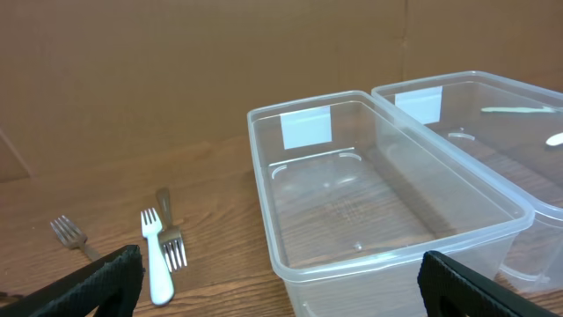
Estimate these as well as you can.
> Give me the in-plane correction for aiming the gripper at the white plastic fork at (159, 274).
Left by 0.132m, down by 0.173m
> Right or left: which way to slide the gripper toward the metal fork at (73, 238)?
Left
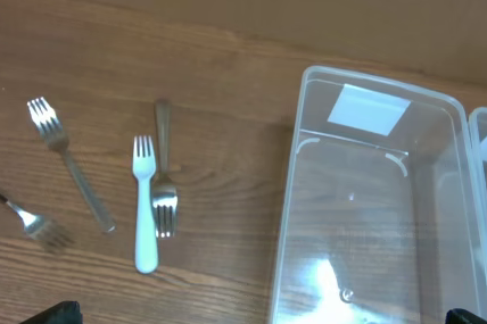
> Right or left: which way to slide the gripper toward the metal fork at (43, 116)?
Left
